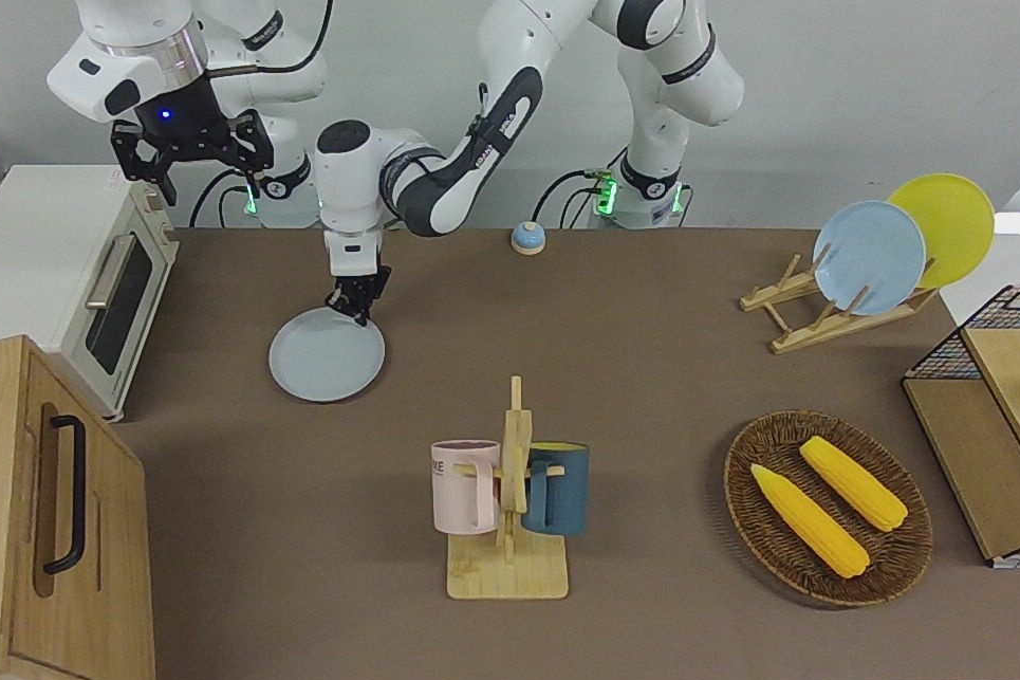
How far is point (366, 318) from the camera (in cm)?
109.3
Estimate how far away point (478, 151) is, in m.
0.832
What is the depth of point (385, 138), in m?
0.861
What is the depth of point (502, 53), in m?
0.823
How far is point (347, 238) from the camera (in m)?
0.909
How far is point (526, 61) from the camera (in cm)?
82.6
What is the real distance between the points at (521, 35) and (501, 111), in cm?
9.9
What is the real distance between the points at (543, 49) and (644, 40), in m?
0.151
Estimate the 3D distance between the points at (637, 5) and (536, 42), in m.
0.147
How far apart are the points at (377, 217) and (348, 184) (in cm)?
8.4
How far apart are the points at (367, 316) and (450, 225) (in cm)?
29.0
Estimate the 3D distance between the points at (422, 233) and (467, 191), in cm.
8.2
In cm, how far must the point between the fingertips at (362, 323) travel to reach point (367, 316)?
2.2
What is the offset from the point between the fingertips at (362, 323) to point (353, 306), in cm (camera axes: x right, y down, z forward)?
-0.6, -2.6, -4.6
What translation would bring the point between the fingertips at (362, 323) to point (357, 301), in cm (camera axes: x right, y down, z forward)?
0.5, -3.1, -6.9
